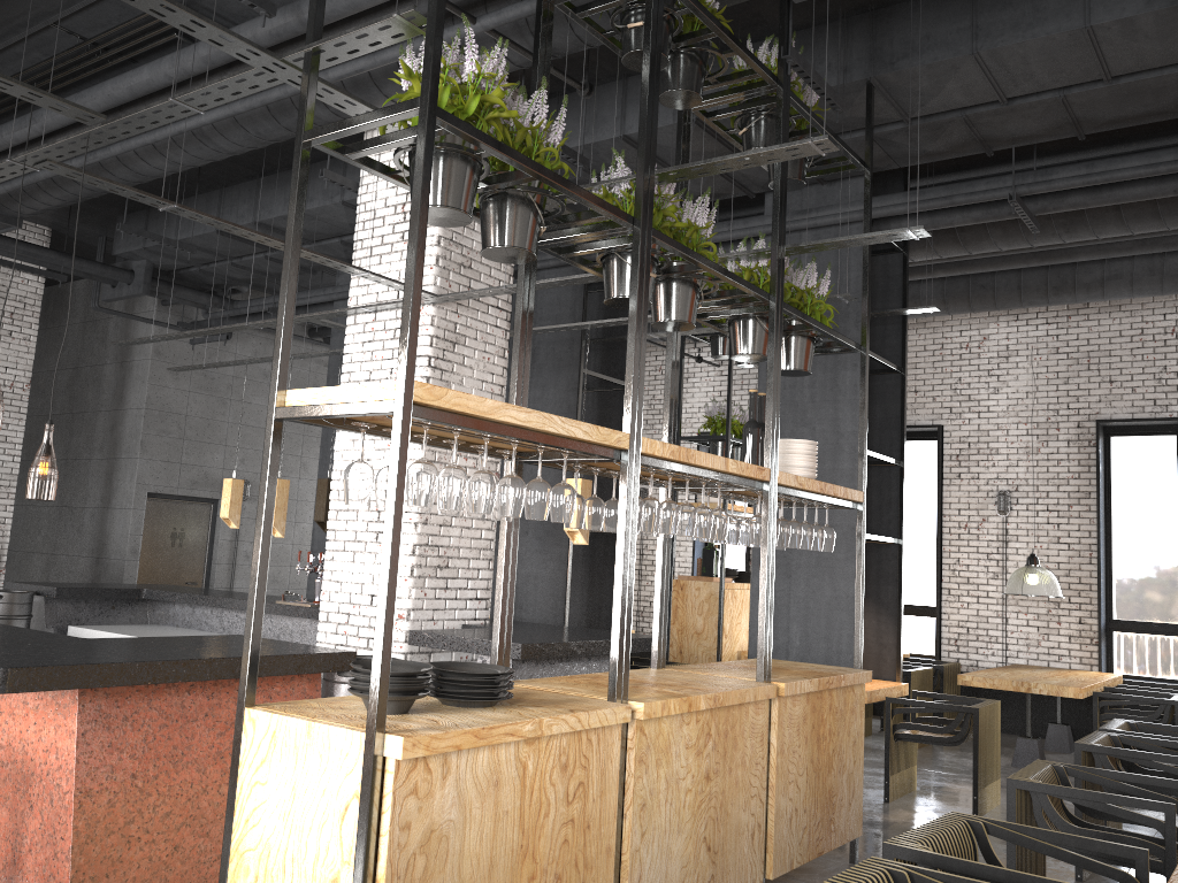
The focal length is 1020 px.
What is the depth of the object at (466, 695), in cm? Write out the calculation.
Edge pixels: (429, 694), (513, 695)
Real size ≈ 28.6 cm
Size in the image = √((513 - 429)² + (695 - 694)²) = 84 px
Depth = focal length × real size / size in the image = 1020 × 28.6 / 84 = 347.3 cm
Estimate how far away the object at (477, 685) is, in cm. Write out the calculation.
Edge pixels: (431, 683), (513, 685)
Real size ≈ 27.9 cm
Size in the image = √((513 - 431)² + (685 - 683)²) = 82 px
Depth = focal length × real size / size in the image = 1020 × 27.9 / 82 = 347.0 cm
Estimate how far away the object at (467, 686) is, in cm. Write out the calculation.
Edge pixels: (431, 686), (513, 687)
Real size ≈ 27.9 cm
Size in the image = √((513 - 431)² + (687 - 686)²) = 82 px
Depth = focal length × real size / size in the image = 1020 × 27.9 / 82 = 347.0 cm
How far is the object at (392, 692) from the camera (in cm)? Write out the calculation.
Edge pixels: (348, 691), (429, 691)
Real size ≈ 25.4 cm
Size in the image = 429 - 348 = 81 px
Depth = focal length × real size / size in the image = 1020 × 25.4 / 81 = 319.9 cm
